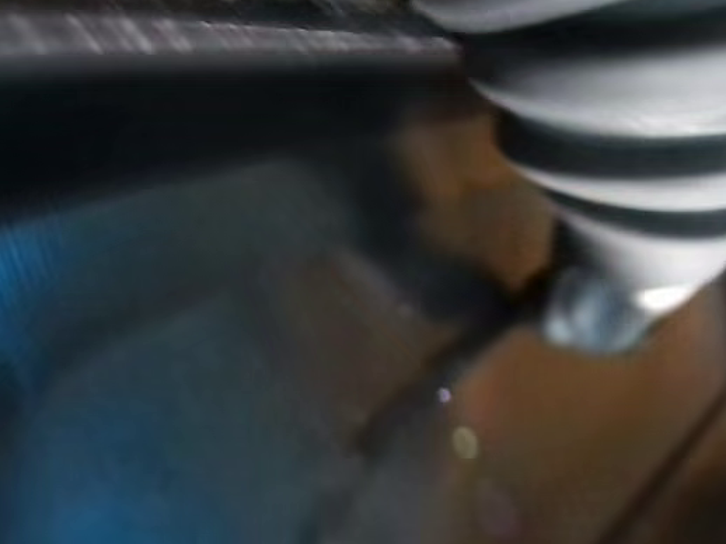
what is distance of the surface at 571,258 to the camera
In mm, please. 115
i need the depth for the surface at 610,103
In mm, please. 68
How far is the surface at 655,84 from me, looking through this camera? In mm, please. 63
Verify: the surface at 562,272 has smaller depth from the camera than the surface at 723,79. no
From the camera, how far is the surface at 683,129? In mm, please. 71
